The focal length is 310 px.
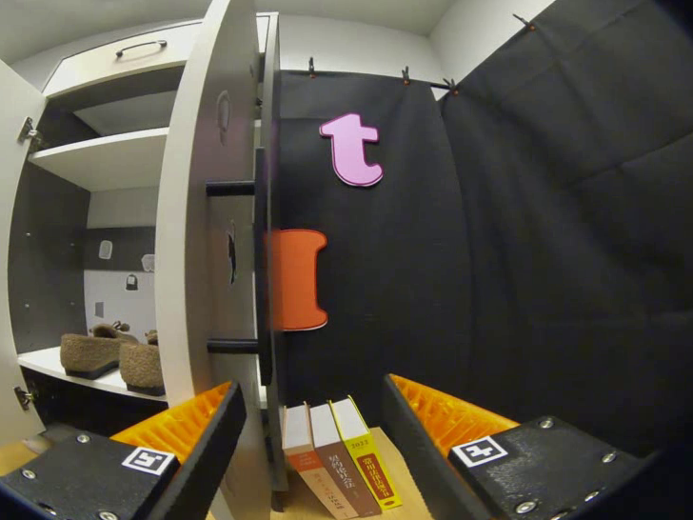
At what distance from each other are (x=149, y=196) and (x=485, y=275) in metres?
0.904

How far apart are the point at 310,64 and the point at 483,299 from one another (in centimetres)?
103.7

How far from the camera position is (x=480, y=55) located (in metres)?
0.965

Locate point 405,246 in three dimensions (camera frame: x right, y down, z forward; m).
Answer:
(0.160, -0.040, 0.803)

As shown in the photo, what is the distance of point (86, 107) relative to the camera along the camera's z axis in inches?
15.51

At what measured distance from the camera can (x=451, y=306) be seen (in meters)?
0.798

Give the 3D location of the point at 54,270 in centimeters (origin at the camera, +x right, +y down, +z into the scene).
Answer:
(-63.1, 4.3, 43.7)

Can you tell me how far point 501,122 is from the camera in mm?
682

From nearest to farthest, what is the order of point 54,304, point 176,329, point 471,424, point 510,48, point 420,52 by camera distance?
point 471,424 → point 176,329 → point 54,304 → point 510,48 → point 420,52

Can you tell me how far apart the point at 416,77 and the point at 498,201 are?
23.20 inches

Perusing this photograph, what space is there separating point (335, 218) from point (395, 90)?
1.819 ft

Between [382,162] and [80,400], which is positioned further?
[382,162]

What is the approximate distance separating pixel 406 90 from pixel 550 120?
0.523m

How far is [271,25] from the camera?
389 mm

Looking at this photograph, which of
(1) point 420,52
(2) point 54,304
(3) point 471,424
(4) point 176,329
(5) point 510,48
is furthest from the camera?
(1) point 420,52

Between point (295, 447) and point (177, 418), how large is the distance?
1.251 ft

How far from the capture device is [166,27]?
0.356 m

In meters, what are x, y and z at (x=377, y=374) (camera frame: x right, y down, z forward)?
(0.091, 0.349, 0.766)

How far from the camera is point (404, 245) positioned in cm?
80.3

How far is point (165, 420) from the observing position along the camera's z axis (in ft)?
0.299

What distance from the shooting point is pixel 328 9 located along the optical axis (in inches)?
42.34

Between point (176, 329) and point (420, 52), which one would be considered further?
point (420, 52)

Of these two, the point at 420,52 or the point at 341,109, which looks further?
the point at 420,52
